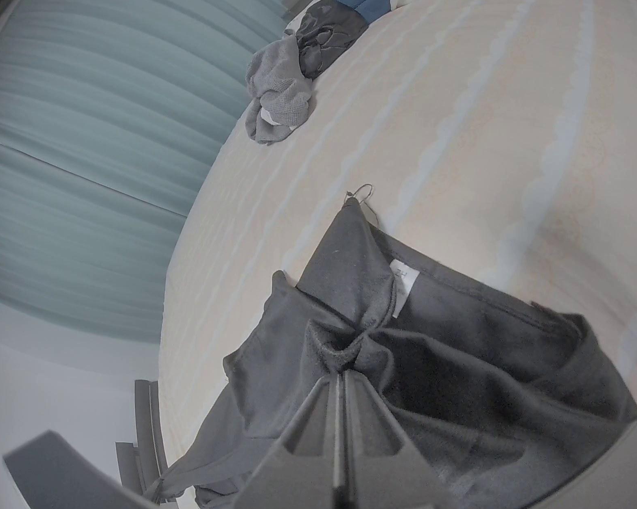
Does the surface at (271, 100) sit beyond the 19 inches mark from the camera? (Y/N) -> N.
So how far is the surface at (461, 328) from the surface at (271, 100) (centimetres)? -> 38.7 centimetres.
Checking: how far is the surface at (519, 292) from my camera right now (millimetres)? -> 73 millimetres.
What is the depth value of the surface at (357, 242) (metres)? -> 0.141 metres.
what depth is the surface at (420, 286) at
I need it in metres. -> 0.110 metres.
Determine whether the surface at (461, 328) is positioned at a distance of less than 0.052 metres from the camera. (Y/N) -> N.
